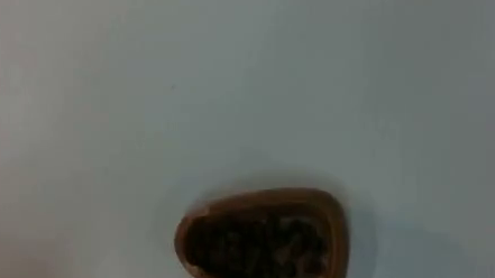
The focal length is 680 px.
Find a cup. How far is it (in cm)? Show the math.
Location: (265, 253)
Opposite edges: (179, 258), (348, 258)
Span in pixels = 348 - 179 = 169 px
Real span: about 9.2 cm
Distance = focal length * real span / span in pixels = 680 * 9.2 / 169 = 37.0 cm
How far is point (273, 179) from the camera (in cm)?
38.8
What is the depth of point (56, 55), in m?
0.408
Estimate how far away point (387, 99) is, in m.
0.386
